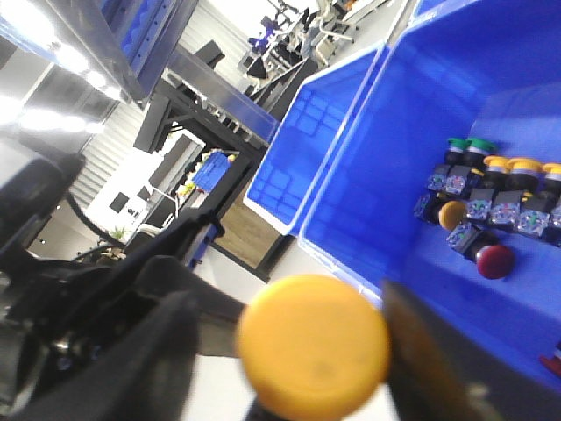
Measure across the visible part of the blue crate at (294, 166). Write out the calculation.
Real size ≈ 32.8 cm
Edges: (268, 220), (349, 58)
Size in the image = √((349 − 268)² + (220 − 58)²) = 181 px
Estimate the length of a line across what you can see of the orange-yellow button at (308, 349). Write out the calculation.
Real size ≈ 3.7 cm
Edges: (248, 380), (380, 314)
Size in the image = √((380 − 248)² + (380 − 314)²) = 148 px
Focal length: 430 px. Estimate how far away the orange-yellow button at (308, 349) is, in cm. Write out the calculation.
Depth = focal length × real size / size in the image = 430 × 3.7 / 148 = 10.8 cm
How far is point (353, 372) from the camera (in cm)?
10.0
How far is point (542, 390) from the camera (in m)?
0.067
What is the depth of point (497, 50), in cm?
50.9
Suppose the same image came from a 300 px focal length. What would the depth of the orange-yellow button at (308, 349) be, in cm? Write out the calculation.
Depth = focal length × real size / size in the image = 300 × 3.7 / 148 = 7.5 cm
